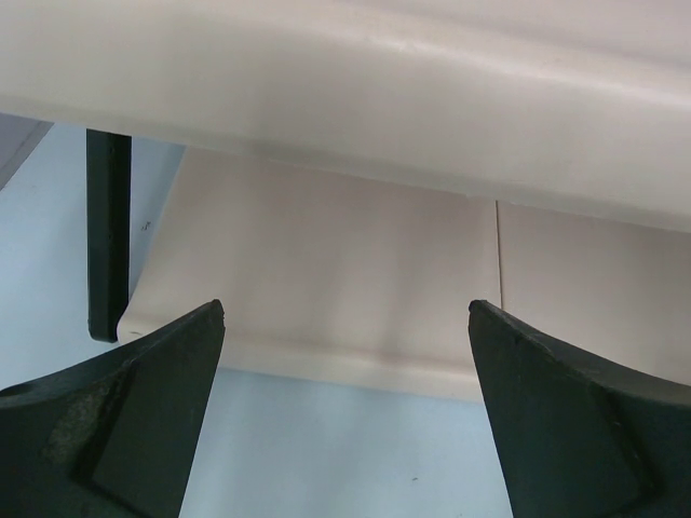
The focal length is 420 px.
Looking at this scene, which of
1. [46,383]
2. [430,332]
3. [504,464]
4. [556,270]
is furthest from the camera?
[556,270]

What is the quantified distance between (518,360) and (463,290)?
169 mm

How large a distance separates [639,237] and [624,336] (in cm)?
8.6

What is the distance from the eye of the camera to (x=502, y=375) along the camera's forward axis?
115 mm

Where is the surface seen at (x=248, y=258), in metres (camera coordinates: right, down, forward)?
(-0.061, 0.001, 0.263)

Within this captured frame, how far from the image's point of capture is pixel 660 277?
0.956 ft

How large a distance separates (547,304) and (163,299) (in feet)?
0.80

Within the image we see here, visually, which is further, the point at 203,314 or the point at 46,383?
the point at 203,314

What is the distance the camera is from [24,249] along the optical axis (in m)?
0.28

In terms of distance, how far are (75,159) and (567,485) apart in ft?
1.20

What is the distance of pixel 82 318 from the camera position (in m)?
0.26

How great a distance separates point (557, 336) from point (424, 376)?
91 millimetres

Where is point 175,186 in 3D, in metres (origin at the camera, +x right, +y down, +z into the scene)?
(-0.115, -0.047, 0.282)

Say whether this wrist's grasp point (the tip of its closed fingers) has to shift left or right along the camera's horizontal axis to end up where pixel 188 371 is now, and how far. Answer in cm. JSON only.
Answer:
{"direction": "left", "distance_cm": 4.2}

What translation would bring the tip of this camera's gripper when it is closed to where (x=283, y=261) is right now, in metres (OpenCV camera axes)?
(-0.037, -0.014, 0.115)

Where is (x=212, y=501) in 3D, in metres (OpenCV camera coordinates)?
(-0.073, 0.135, 0.225)

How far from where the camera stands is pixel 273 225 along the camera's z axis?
0.906 ft

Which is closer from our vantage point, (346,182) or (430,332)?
(430,332)

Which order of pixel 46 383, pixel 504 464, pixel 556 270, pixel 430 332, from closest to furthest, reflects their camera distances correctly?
pixel 46 383 < pixel 504 464 < pixel 430 332 < pixel 556 270

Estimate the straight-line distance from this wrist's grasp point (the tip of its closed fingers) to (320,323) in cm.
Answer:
10.2

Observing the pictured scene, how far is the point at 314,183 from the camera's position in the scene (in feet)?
0.97

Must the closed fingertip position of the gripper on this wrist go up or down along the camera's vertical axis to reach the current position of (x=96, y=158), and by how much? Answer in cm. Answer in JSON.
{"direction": "up", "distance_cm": 6.9}

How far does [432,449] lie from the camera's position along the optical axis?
248mm

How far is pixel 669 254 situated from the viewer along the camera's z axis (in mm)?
302

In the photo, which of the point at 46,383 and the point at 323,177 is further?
the point at 323,177

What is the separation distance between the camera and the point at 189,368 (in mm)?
116
